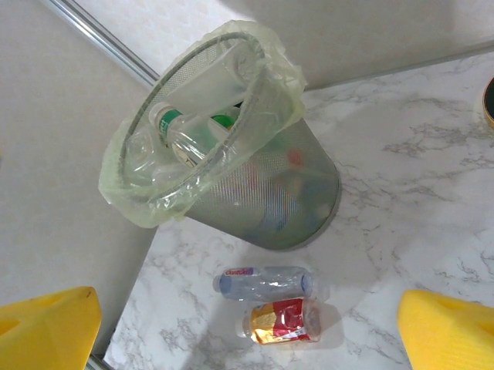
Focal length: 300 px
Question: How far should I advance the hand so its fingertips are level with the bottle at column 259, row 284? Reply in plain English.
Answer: Around 313 millimeters to go.

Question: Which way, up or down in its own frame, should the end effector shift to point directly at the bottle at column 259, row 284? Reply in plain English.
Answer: The gripper should go down.

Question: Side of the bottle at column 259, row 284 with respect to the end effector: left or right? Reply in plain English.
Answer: Right, that's it.

